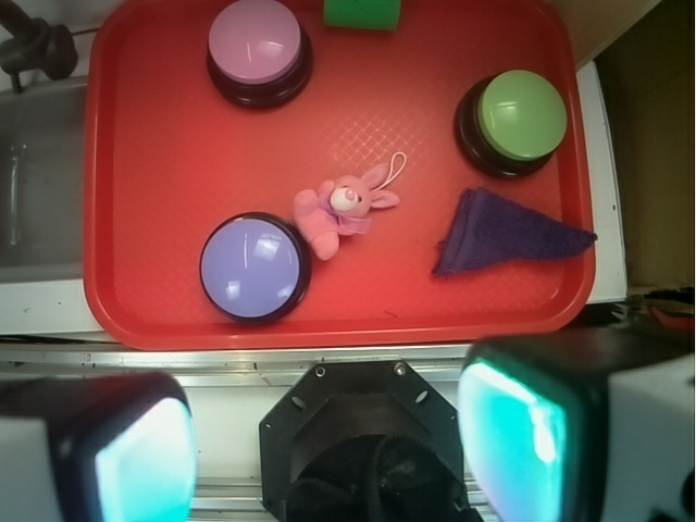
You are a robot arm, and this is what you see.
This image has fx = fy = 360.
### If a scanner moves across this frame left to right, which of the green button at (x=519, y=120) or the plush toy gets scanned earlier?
the plush toy

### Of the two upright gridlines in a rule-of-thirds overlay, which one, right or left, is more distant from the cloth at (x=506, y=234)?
left

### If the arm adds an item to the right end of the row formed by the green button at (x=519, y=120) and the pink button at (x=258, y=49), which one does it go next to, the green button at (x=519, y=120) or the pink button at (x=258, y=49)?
the green button

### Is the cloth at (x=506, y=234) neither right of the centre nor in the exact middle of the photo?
no

